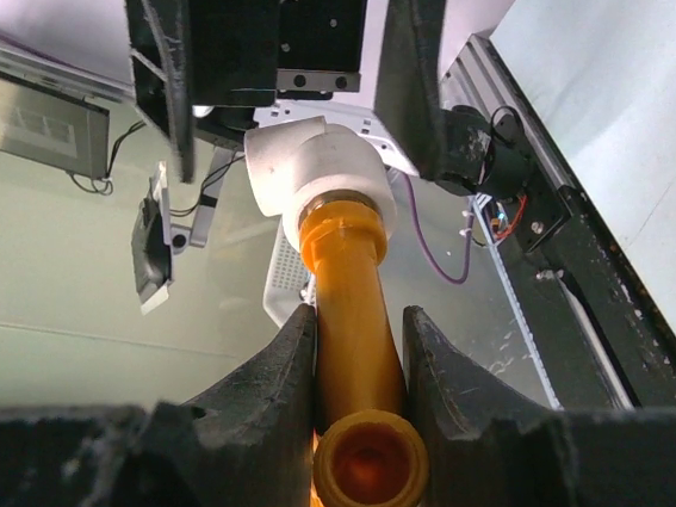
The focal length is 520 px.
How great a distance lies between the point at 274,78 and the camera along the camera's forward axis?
0.752ft

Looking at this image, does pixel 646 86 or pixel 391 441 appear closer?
pixel 391 441

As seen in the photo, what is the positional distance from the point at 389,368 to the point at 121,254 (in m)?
1.482

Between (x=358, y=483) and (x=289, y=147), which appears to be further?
(x=289, y=147)

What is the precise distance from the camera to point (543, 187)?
581 mm

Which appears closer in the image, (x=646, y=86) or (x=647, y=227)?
(x=647, y=227)

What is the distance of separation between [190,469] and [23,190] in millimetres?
1484

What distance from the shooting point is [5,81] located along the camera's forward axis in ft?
2.200

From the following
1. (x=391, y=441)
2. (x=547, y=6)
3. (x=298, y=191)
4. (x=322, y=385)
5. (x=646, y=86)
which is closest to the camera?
(x=391, y=441)

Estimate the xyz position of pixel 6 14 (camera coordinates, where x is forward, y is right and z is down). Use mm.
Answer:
(735, -464, -335)

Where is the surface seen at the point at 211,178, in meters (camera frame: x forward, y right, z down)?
(0.908, -0.219, -0.131)

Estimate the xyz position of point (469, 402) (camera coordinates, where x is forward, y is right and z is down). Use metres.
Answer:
(0.077, 0.020, 0.023)

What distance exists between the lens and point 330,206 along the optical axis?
0.159m

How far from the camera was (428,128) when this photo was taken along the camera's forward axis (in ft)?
0.598

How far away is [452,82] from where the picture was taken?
83.0 centimetres

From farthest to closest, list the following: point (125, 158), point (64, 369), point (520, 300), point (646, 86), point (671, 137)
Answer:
point (64, 369) > point (125, 158) > point (520, 300) > point (646, 86) > point (671, 137)

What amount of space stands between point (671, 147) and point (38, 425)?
538mm

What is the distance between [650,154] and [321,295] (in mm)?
458

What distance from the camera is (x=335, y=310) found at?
131mm

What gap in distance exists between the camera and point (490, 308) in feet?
2.055

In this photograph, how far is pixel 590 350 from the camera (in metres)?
0.478

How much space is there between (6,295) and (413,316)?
5.387 ft

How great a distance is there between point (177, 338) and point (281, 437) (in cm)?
170.0
